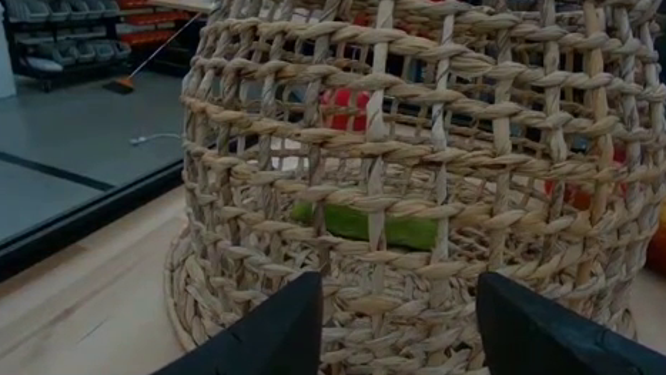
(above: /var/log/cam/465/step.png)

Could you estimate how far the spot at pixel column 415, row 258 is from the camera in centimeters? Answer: 19.6
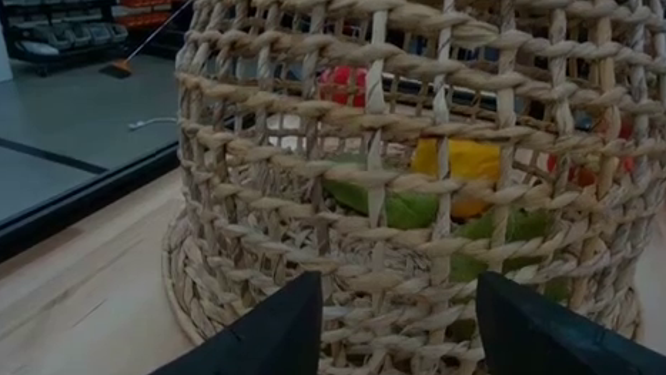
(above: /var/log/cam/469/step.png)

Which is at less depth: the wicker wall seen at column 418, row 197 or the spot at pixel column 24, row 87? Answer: wicker wall seen at column 418, row 197
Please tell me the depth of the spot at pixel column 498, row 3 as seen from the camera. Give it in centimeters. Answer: 19.6
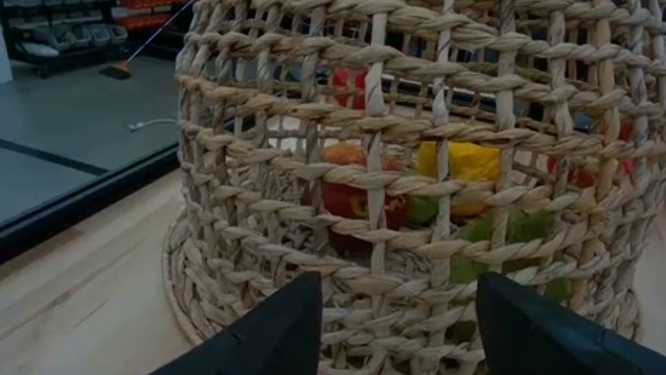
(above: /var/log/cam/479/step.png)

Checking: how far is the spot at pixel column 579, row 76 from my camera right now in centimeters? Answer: 20.6
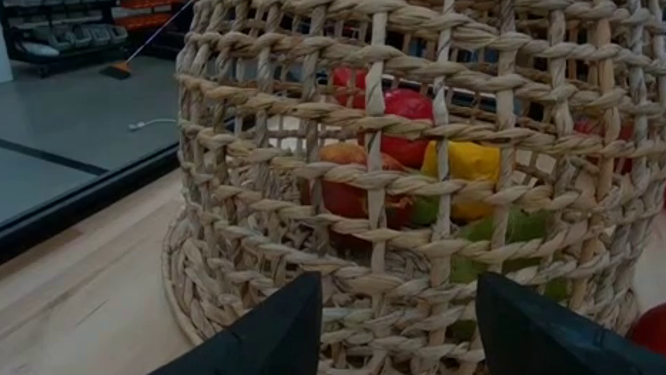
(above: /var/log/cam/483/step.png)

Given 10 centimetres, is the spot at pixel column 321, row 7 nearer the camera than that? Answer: No.
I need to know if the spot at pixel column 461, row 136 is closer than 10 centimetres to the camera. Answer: No.
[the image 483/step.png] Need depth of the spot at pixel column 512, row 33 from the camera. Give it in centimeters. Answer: 19.0
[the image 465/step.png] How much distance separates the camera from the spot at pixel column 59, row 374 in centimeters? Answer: 27.3
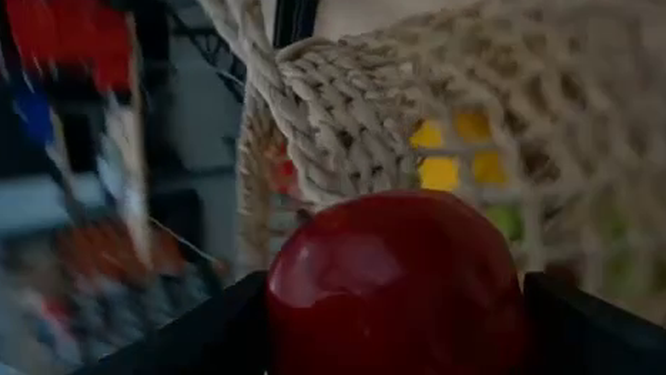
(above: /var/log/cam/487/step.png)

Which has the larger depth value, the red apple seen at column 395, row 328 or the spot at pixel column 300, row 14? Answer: spot at pixel column 300, row 14
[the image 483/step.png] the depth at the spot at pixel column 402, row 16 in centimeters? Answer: 19.1
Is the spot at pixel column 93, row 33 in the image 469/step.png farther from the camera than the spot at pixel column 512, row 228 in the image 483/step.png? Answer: Yes.
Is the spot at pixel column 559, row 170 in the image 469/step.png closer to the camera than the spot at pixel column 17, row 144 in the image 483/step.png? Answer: Yes.
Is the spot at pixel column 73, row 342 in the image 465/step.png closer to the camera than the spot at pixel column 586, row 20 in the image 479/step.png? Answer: No.
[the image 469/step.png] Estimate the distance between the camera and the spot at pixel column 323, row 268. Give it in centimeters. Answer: 20.2
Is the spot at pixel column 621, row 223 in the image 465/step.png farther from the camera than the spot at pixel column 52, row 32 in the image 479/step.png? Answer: No.
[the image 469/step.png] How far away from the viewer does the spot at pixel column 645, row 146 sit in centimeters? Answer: 20.4
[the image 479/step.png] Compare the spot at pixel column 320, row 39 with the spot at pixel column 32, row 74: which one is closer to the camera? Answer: spot at pixel column 320, row 39
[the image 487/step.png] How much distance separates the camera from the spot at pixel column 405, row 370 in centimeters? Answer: 7.8
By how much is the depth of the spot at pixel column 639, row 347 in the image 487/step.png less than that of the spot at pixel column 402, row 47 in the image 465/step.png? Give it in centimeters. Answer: 13.2
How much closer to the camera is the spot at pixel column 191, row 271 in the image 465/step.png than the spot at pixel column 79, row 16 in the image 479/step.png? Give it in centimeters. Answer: 367.8
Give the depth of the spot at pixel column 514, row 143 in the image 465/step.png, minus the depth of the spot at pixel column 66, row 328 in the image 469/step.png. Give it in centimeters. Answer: -9.1
